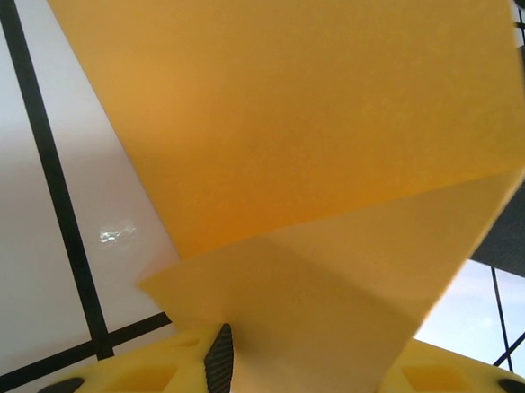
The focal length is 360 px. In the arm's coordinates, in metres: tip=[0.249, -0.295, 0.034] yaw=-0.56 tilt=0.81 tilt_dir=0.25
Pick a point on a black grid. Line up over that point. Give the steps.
Black grid: at (103, 339)
Spot straight below the gripper: (242, 323)
Error right in the image ≈ -0.041 m
Error up in the image ≈ 0.001 m
Image right, in the arm's axes = (cos(yaw), sin(yaw)) = (cos(-0.56), sin(-0.56)) = (0.847, -0.531)
Image up, in the arm's axes = (-sin(yaw), cos(yaw)) = (0.531, 0.847)
Move = error right × image right + error up × image up = -0.041 × (0.847, -0.531) + 0.001 × (0.531, 0.847) = (-0.034, 0.023) m
Goal = tip + move = (0.249, -0.295) + (-0.034, 0.023) = (0.215, -0.272) m
Length of the move = √((-0.034)² + 0.023²) = 0.041 m
Lined up already (within 0.02 m)? 0.041 ≥ 0.02, so no
